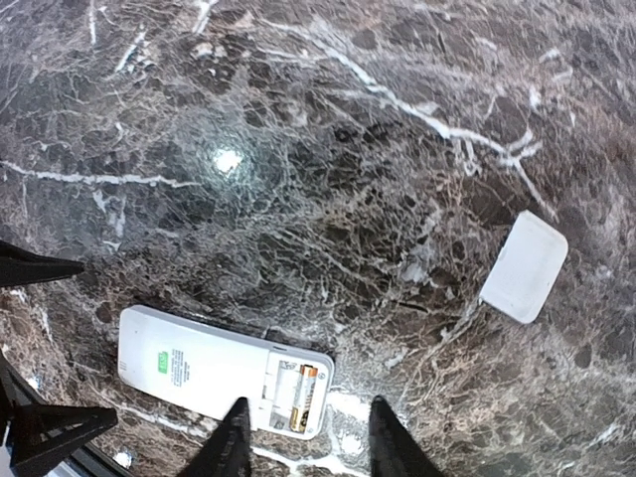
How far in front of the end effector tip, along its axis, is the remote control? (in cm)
6.9 centimeters
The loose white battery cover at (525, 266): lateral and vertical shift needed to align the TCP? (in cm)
right: 12.1 centimeters; up: 0.2 centimeters
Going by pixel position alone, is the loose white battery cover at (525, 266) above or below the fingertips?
above
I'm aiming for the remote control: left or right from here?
left
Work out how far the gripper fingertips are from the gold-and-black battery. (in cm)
8.9 centimeters
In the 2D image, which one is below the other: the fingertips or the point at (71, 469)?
the point at (71, 469)
